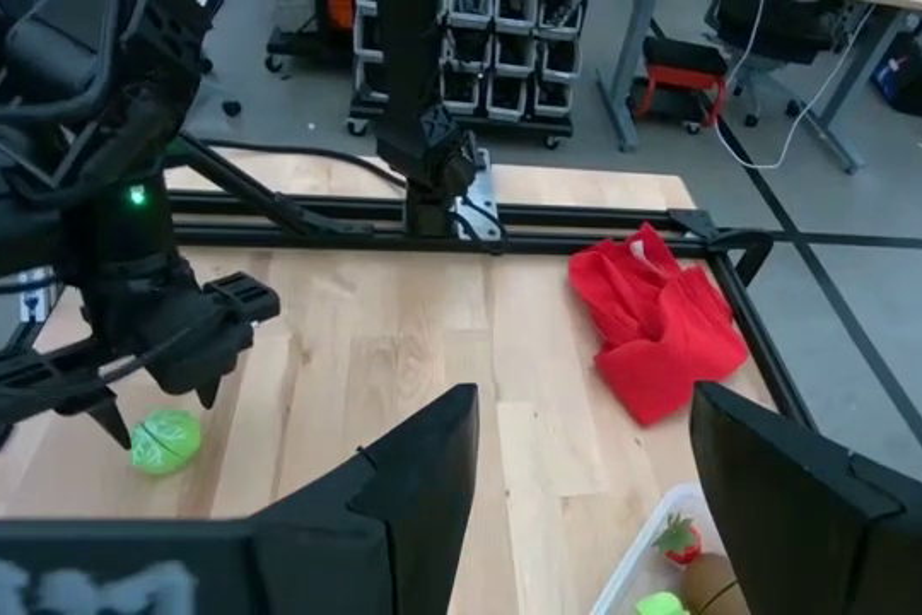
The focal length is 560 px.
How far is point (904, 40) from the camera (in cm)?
323.1
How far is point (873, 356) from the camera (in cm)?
182.0
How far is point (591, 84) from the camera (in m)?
2.879
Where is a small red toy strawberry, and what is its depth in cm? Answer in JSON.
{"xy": [676, 540], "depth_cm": 44.8}
